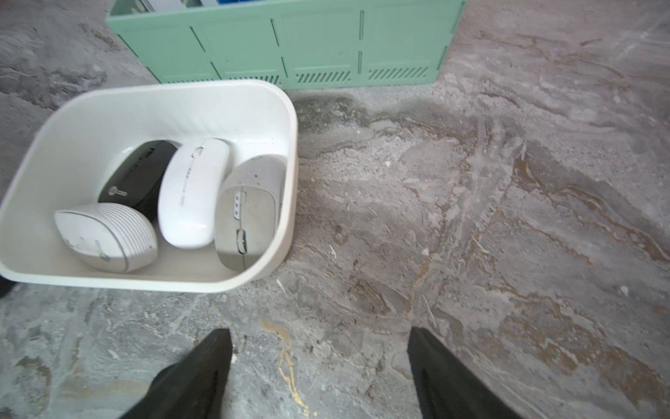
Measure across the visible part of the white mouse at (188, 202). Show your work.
True span ≈ 10.5 cm
Edge pixels: (180, 248), (200, 140)
Span in the image = √((200 - 180)² + (248 - 140)²) = 110 px
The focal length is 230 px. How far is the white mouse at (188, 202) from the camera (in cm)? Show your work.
Distance = focal length · true span / span in the image = 230 · 10.5 / 110 = 22.0 cm
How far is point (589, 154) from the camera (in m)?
0.215
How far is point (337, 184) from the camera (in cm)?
23.6
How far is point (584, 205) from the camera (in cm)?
20.2
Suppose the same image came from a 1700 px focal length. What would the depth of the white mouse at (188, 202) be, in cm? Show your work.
Distance = focal length · true span / span in the image = 1700 · 10.5 / 110 = 162.3 cm
